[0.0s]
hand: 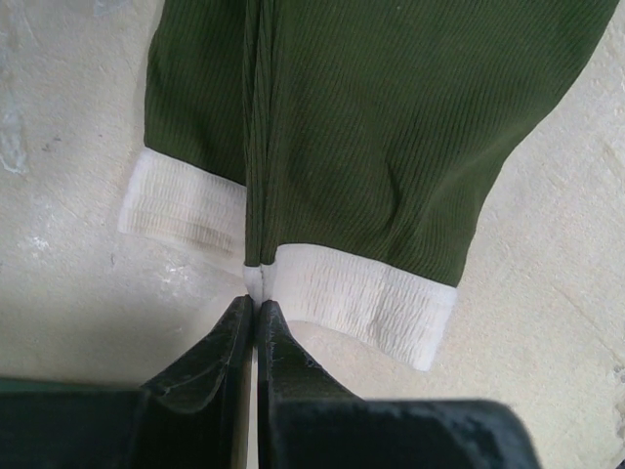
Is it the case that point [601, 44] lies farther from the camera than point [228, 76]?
yes
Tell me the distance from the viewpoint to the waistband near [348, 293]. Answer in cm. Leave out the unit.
17.8
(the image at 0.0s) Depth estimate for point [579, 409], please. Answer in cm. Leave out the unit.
25.2
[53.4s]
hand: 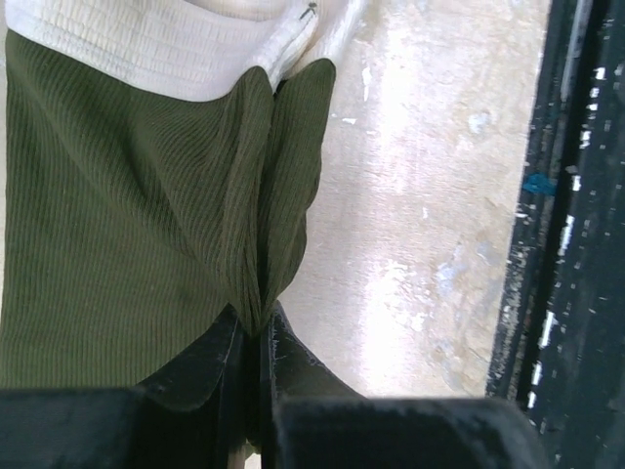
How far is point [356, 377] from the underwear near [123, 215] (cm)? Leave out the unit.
12.9
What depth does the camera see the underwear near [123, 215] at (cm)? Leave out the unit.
16.2
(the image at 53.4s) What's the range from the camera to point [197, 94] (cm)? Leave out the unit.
15.3
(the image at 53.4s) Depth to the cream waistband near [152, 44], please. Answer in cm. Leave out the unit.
15.1
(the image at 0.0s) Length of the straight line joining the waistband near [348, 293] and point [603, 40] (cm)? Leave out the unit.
15.6
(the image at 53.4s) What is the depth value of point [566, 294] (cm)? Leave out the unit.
20.7
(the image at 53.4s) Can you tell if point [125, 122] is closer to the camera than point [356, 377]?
yes
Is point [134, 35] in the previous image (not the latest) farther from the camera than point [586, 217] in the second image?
no
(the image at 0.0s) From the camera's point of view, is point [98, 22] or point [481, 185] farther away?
point [481, 185]
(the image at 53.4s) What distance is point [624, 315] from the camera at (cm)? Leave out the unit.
21.0
